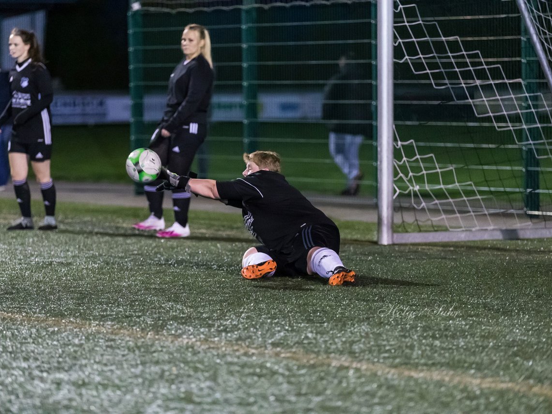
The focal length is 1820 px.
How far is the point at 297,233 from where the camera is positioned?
1253 centimetres

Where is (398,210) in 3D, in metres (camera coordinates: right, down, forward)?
(1.37, 0.04, 20.46)

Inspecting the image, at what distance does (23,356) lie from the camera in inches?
342

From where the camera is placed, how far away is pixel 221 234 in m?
17.8

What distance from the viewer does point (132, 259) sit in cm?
1463

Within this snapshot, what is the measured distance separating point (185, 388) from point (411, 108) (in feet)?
46.9

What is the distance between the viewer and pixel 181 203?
17.3m

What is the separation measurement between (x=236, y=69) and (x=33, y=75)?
65.2 feet

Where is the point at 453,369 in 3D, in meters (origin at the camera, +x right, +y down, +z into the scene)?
(0.80, 0.73, 8.17)

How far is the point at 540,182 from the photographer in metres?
19.6

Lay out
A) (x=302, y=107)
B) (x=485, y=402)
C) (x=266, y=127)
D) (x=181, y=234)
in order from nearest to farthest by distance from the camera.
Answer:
(x=485, y=402)
(x=181, y=234)
(x=266, y=127)
(x=302, y=107)

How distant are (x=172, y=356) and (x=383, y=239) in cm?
771

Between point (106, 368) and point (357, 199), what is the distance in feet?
49.1

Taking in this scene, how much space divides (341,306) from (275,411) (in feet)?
12.1

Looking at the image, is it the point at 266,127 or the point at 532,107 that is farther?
the point at 266,127

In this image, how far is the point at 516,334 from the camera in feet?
31.0

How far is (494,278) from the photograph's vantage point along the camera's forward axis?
12706 mm

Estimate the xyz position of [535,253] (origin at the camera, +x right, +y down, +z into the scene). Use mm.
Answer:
(2136, 385, 15015)

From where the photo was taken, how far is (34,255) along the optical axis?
49.0ft

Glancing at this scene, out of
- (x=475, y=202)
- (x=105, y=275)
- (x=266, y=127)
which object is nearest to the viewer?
(x=105, y=275)

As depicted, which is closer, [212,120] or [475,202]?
[475,202]

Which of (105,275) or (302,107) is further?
(302,107)

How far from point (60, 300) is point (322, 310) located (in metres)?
1.80
